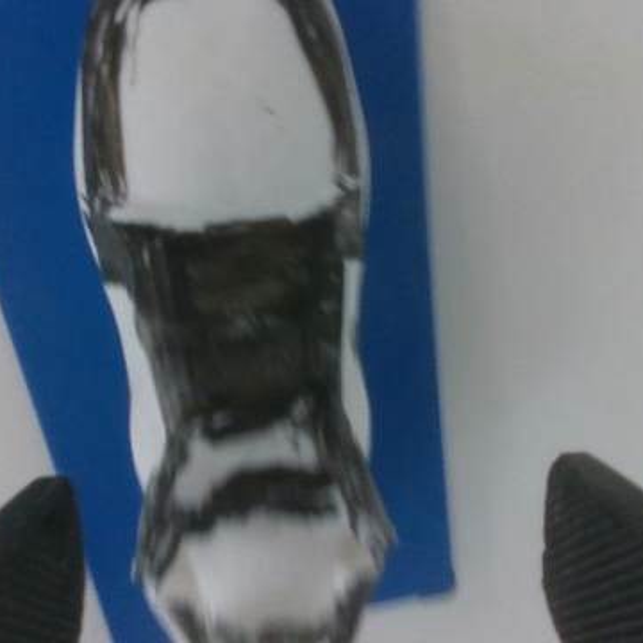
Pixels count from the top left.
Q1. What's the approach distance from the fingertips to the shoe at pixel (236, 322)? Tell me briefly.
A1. 0.7 inches or so.

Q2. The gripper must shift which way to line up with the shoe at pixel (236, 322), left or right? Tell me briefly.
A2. Hmm, left.

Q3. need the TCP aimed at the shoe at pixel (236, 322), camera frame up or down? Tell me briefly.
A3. Up, in its own frame.

